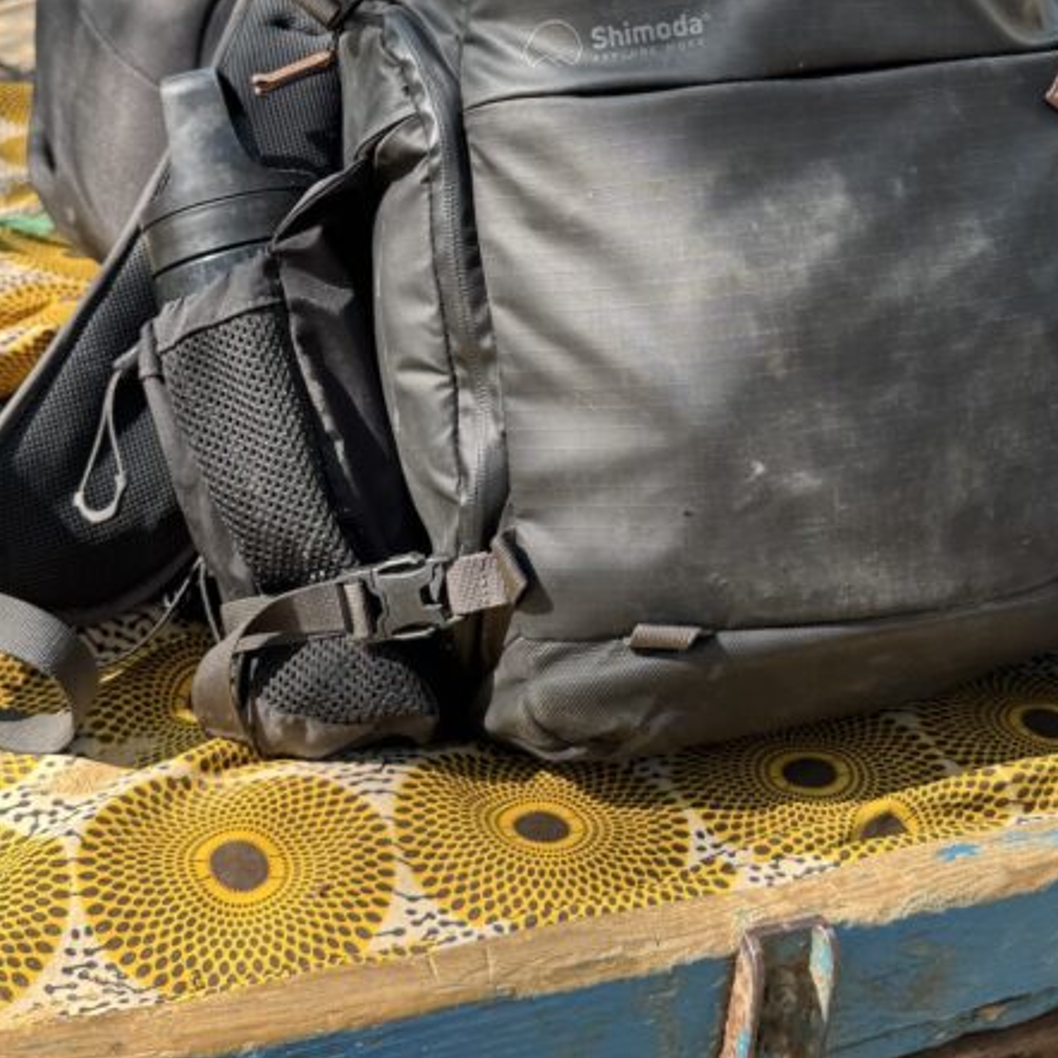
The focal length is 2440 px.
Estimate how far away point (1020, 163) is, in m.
1.175
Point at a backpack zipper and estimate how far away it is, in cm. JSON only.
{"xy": [459, 290], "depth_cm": 117.0}
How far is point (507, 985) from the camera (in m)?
1.071
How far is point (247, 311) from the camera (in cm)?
120.3
